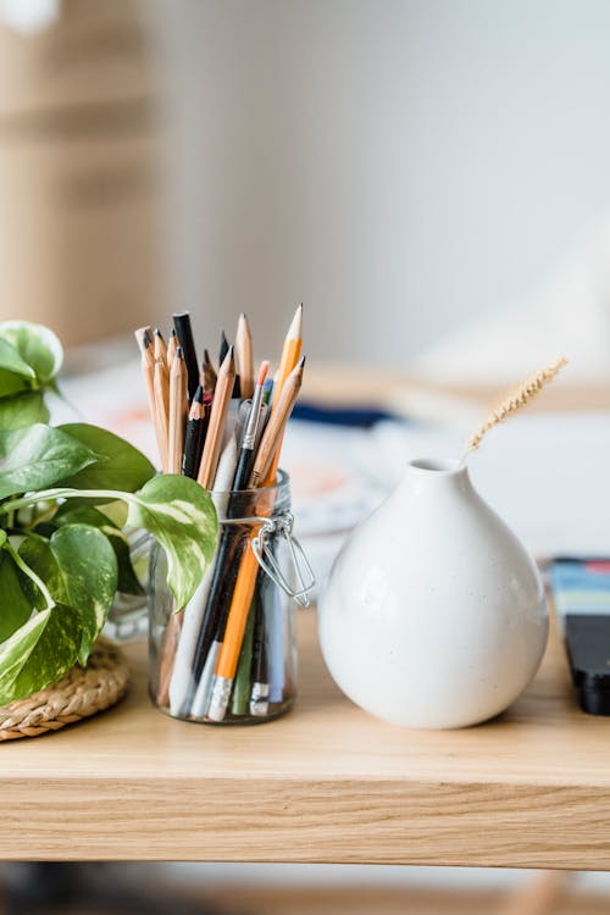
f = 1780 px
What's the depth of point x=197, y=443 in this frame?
30.1 in
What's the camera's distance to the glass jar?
30.3 in
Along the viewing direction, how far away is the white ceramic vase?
30.0 in
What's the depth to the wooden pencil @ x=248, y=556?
30.6 in
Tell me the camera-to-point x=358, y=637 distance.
30.5 in
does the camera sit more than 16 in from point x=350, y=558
yes
